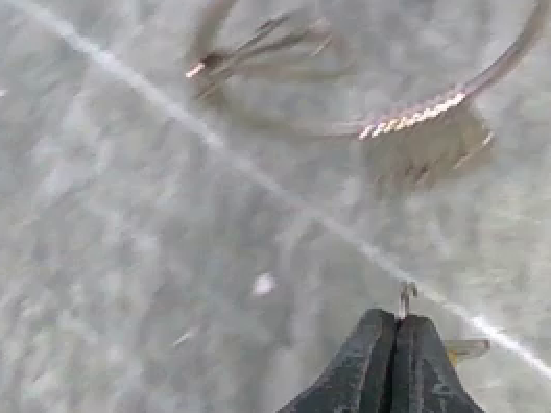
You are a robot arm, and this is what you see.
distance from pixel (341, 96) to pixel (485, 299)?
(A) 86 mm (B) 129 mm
A
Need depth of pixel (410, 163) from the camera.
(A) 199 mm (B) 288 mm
B
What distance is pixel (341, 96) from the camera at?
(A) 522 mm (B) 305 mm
B
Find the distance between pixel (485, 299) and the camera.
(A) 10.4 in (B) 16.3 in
A
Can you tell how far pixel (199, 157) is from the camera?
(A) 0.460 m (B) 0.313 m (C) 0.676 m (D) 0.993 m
B
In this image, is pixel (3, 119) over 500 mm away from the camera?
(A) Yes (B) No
B
